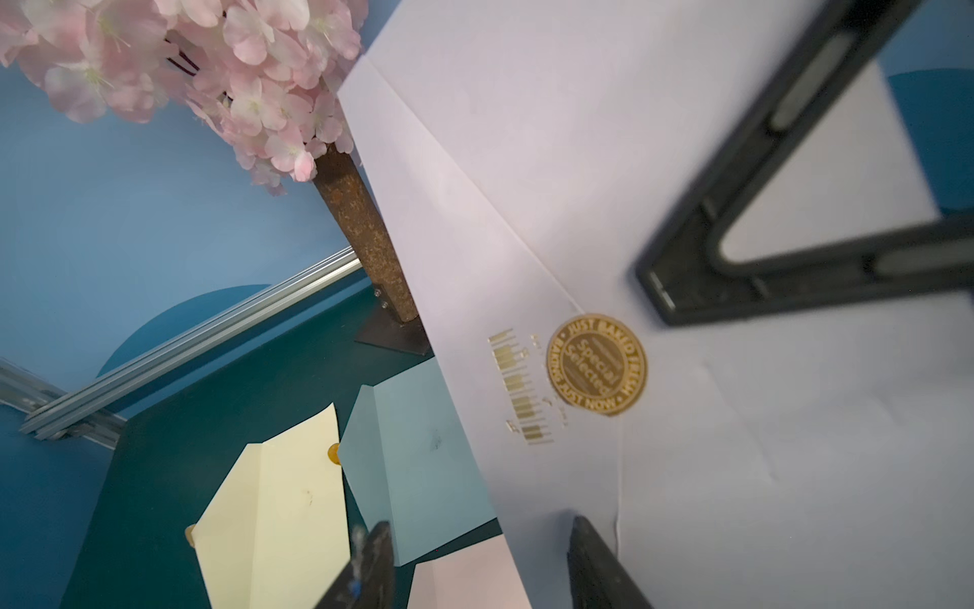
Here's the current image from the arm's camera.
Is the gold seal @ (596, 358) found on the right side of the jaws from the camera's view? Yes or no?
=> yes
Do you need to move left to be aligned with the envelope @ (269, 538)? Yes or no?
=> yes
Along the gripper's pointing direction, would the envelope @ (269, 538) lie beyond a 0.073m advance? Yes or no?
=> yes
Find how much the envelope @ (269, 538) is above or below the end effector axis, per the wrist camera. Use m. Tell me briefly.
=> It's 0.270m down.
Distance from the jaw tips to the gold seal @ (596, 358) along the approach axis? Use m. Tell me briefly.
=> Approximately 0.008m.
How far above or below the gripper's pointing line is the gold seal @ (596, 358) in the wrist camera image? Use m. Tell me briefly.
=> Just 0.045m up.
